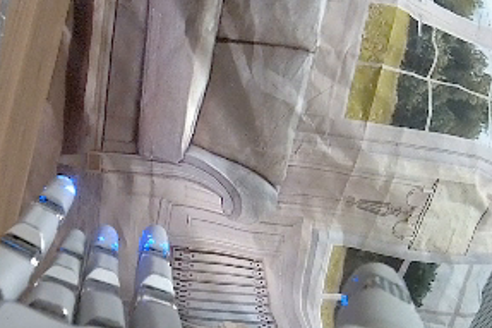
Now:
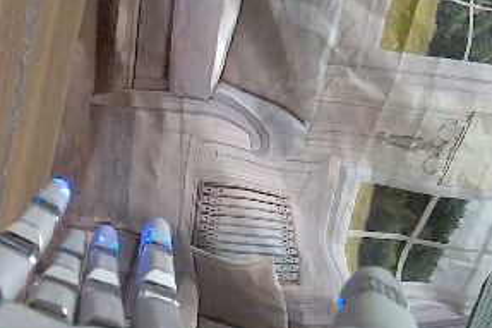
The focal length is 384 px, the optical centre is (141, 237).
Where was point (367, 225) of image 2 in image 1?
[341, 289]
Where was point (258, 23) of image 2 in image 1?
[227, 89]
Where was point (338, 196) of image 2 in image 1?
[311, 259]
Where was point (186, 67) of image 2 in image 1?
[155, 131]
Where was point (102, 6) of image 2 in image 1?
[71, 68]
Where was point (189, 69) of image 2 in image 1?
[159, 133]
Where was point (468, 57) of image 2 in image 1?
[429, 128]
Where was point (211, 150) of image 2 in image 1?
[182, 214]
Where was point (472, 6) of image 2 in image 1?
[429, 80]
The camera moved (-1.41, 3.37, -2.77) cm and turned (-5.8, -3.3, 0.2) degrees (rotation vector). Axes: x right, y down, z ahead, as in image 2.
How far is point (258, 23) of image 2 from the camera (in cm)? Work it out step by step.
Match in image 1: (227, 89)
Lens distortion: small, but non-square pixels can throw off triangulation
Depth by eye: about 59.1 cm
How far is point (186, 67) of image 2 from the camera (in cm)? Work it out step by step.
Match in image 1: (155, 131)
Lens distortion: small, but non-square pixels can throw off triangulation
Depth by eye: about 56.1 cm
